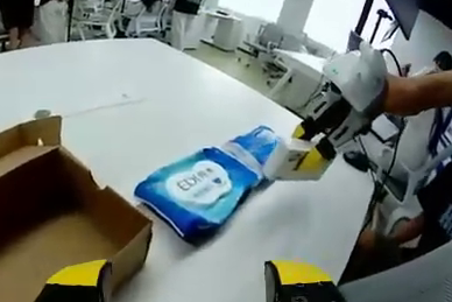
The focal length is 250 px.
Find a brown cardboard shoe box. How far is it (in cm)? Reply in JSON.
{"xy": [33, 189], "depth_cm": 25.4}
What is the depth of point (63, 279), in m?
0.082
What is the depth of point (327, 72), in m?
0.259
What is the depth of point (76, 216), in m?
0.295
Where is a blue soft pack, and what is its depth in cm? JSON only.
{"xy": [196, 192], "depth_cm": 33.9}
